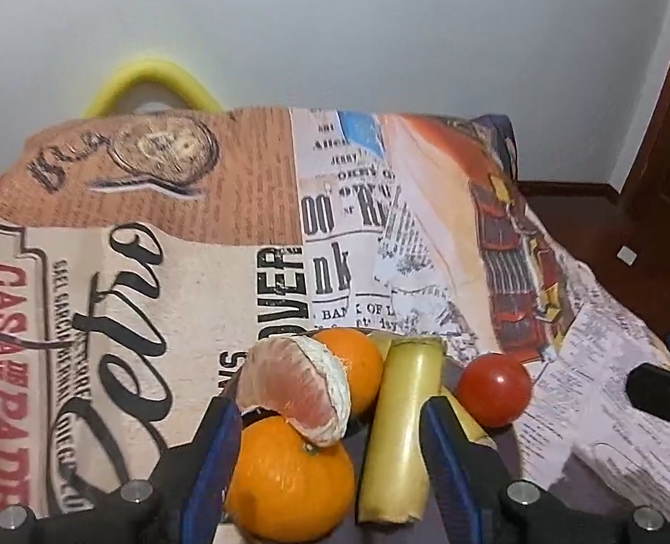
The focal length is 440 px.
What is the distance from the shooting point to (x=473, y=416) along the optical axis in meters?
0.26

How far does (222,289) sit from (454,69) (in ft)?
4.24

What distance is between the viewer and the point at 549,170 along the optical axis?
5.860 feet

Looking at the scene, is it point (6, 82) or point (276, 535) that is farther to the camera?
point (6, 82)

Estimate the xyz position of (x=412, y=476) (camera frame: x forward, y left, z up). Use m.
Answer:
(0.208, -0.040, -0.105)

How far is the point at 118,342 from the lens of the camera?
285mm

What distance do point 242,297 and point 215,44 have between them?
999 mm

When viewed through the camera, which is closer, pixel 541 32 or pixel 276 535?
pixel 276 535

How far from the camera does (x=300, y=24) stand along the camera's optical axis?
3.619 feet

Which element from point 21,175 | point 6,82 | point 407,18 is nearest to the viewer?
point 21,175

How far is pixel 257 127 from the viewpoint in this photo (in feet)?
1.75

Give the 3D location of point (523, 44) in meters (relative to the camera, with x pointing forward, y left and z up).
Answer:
(1.326, -0.670, 0.822)

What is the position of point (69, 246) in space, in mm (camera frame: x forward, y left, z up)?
(345, 237, 26)

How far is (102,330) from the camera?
283mm

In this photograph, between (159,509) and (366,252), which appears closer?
(159,509)

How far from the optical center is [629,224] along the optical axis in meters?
1.82

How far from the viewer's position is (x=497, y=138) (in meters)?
1.33

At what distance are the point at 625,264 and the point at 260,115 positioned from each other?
5.428ft

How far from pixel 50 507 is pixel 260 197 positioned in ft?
1.16

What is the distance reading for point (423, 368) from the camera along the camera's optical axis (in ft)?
0.78

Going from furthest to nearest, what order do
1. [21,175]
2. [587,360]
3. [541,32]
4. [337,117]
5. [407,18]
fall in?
1. [541,32]
2. [407,18]
3. [337,117]
4. [21,175]
5. [587,360]

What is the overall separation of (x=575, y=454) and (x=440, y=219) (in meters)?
0.26

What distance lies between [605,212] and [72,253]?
2202mm
